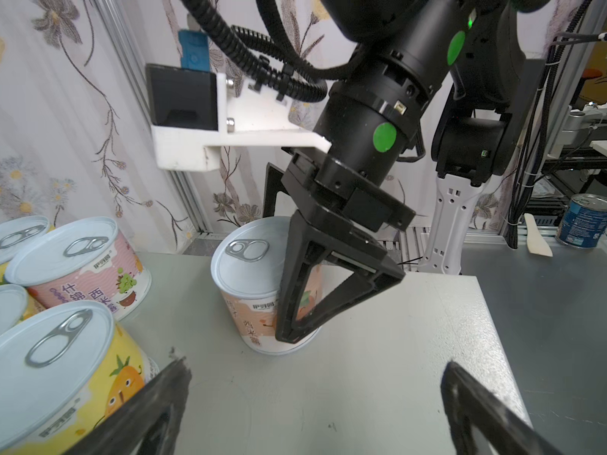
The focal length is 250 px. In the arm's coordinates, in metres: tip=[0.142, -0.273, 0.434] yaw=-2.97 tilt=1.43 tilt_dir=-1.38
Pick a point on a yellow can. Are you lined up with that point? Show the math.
Yellow can: at (58, 373)
Where the gripper would land if lowered straight down: (328, 448)
Gap right in the image ≈ -0.128 m
Gap up in the image ≈ 0.017 m
Image right, in the arm's axes = (cos(yaw), sin(yaw)) = (cos(-2.97), sin(-2.97)) = (-0.985, -0.171)
Image up, in the arm's axes = (-sin(yaw), cos(yaw)) = (0.171, -0.985)
Move = gap right × image right + gap up × image up = -0.128 × (-0.985, -0.171) + 0.017 × (0.171, -0.985) = (0.129, 0.005) m
New position = tip + move = (0.142, -0.273) + (0.129, 0.005) = (0.271, -0.268) m
Length of the move = √(0.129² + 0.005²) = 0.129 m
Lined up (within 0.02 m)? 0.129 ≥ 0.02, so no
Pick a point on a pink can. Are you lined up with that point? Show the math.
Pink can: at (81, 262)
Where the gripper would land if lowered straight down: (328, 448)
Gap right in the image ≈ -0.171 m
Gap up in the image ≈ 0.091 m
Image right, in the arm's axes = (cos(yaw), sin(yaw)) = (cos(-2.97), sin(-2.97)) = (-0.985, -0.171)
Image up, in the arm's axes = (-sin(yaw), cos(yaw)) = (0.171, -0.985)
Move = gap right × image right + gap up × image up = -0.171 × (-0.985, -0.171) + 0.091 × (0.171, -0.985) = (0.184, -0.060) m
New position = tip + move = (0.142, -0.273) + (0.184, -0.060) = (0.326, -0.333) m
Length of the move = √(0.184² + (-0.060)²) = 0.194 m
Lined up (within 0.02 m)? 0.194 ≥ 0.02, so no
